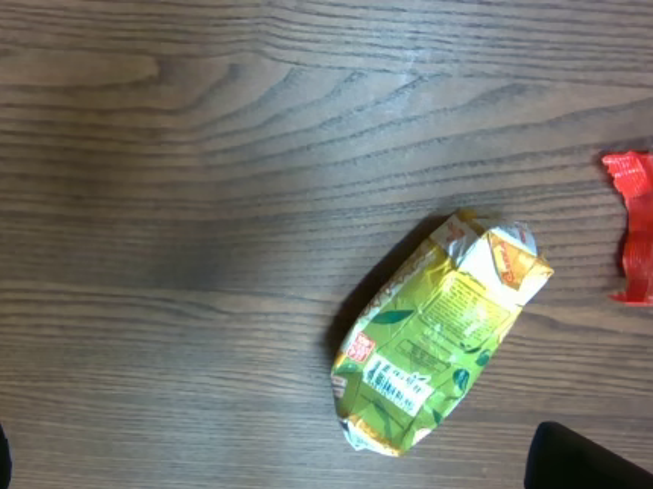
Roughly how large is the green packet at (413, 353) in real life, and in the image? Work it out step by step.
Real size ≈ 14.0 cm
Opposite edges: (348, 441), (511, 223)
Size in the image = √((511 − 348)² + (441 − 223)²) = 272 px
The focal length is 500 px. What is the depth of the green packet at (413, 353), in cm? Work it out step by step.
Distance = focal length × real size ÷ size in the image = 500 × 14.0 ÷ 272 = 25.7 cm
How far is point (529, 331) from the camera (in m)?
0.295
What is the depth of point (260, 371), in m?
0.304
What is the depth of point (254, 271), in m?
0.282
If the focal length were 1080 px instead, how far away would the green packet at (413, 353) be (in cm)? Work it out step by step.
Distance = focal length × real size ÷ size in the image = 1080 × 14.0 ÷ 272 = 55.6 cm
